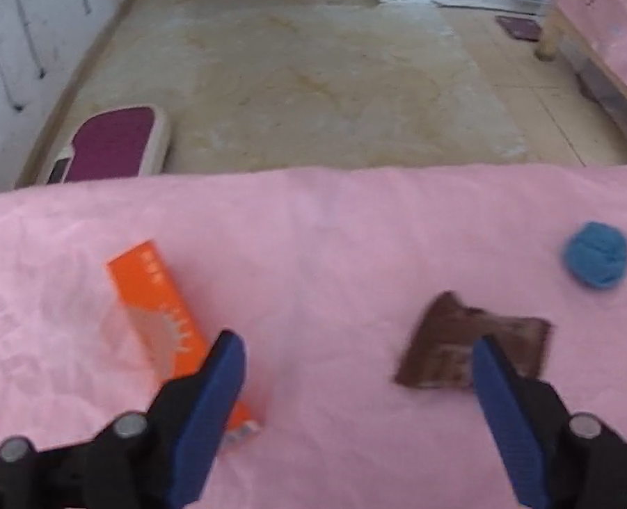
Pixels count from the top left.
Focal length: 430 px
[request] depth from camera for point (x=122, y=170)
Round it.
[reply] 113 cm
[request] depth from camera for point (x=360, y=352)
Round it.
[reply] 17 cm
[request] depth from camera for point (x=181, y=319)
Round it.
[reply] 16 cm
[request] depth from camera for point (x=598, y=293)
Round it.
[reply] 18 cm
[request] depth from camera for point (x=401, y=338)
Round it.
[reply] 17 cm
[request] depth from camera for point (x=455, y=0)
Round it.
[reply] 196 cm
